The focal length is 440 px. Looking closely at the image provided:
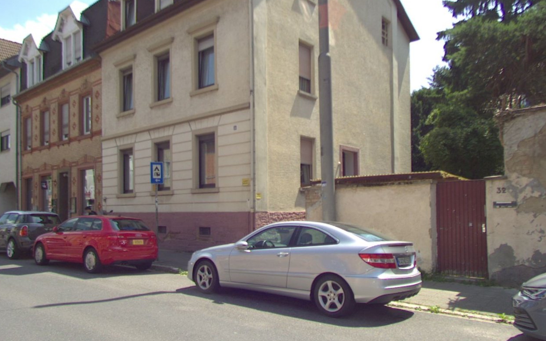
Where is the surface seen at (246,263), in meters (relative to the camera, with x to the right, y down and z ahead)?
(-0.45, 1.56, 7.38)

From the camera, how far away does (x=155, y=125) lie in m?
16.2

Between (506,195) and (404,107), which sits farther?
(404,107)

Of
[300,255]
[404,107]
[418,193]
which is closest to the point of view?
[300,255]

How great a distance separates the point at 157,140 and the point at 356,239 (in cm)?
1124

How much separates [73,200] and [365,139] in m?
13.6

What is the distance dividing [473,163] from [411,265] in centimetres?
1346

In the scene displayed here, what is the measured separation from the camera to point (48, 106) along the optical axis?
22.1m

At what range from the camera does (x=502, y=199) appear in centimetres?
866

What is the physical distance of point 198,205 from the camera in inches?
565

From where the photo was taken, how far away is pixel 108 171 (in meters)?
18.0

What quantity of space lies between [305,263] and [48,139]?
19.7 metres

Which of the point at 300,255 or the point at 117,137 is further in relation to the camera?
the point at 117,137

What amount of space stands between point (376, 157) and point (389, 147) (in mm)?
1469

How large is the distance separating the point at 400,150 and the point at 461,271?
13.2m

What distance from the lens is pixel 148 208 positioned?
16132 mm

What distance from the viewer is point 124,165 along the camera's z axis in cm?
1769

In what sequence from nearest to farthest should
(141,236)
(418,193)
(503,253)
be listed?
1. (503,253)
2. (418,193)
3. (141,236)

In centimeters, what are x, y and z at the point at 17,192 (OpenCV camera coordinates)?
(-1668, 139, 2757)

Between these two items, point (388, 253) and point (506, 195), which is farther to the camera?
point (506, 195)

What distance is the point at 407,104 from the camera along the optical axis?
75.0ft

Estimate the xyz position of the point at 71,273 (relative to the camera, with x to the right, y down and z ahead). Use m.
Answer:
(-5.14, 2.53, 10.70)

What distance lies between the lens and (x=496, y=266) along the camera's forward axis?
28.4ft
